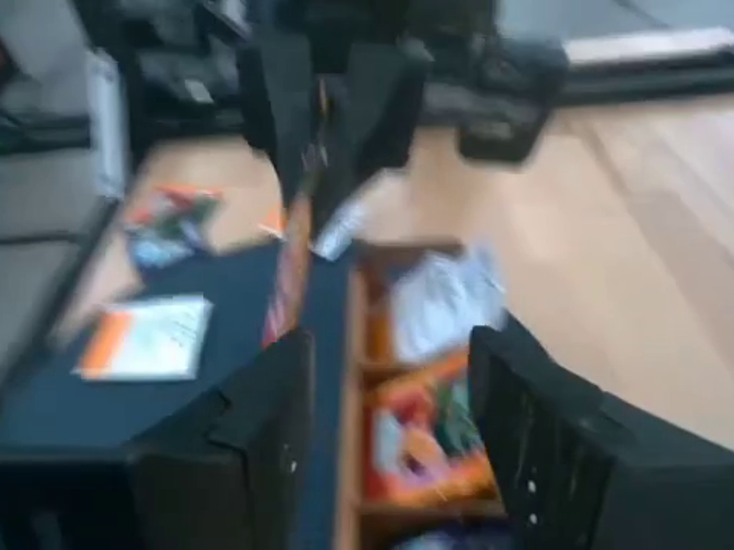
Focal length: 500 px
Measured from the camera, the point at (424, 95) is twenty centimetres away.
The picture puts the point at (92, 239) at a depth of forty-seven centimetres.
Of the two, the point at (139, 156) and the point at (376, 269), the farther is the point at (139, 156).
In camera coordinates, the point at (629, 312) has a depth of thirty-five centimetres.
